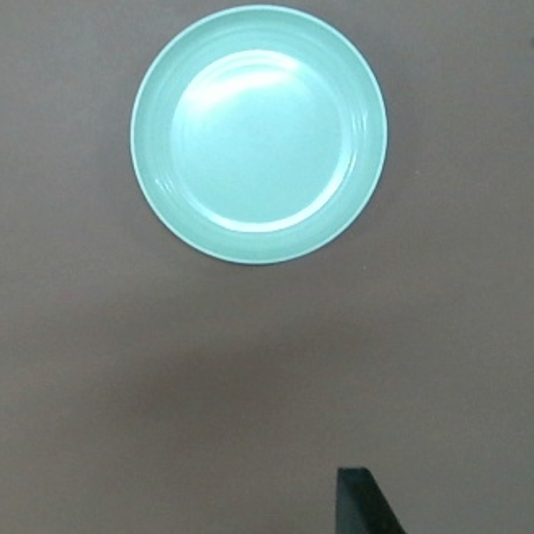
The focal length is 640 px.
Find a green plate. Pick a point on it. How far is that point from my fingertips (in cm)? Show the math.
Where the fingertips would meet: at (151, 481), depth: about 16.4 cm
Green plate: at (258, 134), depth: about 50.5 cm
Ahead = object depth - fingertip depth = 50.5 - 16.4 = 34.1 cm
Right of the fingertips: about 6.4 cm
Down from the fingertips: about -14.8 cm
Total distance = sqrt(ahead^2 + right^2 + down^2) = sqrt(34.1^2 + 6.4^2 + (-14.8)^2) = 37.7 cm
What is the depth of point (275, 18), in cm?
47.7
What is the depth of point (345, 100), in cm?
49.5
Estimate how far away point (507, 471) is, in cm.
54.5
